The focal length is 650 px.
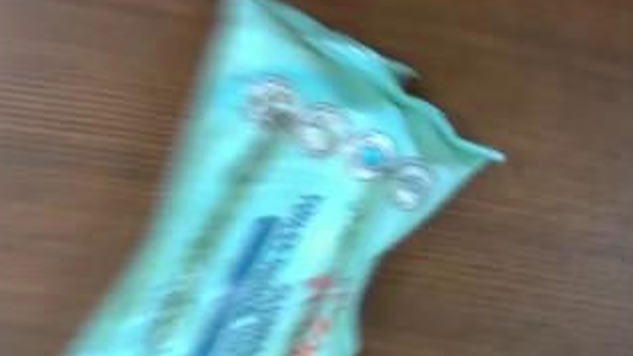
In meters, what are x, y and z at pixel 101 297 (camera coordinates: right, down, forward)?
(-0.068, 0.038, 0.201)

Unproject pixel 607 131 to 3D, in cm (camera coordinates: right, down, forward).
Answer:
(9.1, -1.4, 20.8)

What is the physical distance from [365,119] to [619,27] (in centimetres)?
8.8

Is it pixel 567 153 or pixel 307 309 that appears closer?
pixel 307 309

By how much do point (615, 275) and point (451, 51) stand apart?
0.310ft

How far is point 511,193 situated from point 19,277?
0.157m

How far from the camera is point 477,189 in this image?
0.208 meters

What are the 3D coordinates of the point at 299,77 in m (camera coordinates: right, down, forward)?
(-0.005, -0.026, 0.175)

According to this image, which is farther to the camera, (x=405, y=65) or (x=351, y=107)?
(x=405, y=65)

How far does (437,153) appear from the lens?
0.592 feet

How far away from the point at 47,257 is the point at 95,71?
5.9cm

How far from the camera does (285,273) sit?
0.592ft

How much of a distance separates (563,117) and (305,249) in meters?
0.092

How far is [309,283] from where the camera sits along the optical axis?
18.2 cm

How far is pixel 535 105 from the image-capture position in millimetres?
204

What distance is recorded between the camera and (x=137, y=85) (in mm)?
191

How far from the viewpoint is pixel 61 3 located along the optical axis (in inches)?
7.27

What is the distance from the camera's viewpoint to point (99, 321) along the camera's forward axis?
203mm

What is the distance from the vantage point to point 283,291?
18.1 cm

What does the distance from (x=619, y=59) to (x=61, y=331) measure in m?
0.194

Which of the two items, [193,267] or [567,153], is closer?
[193,267]
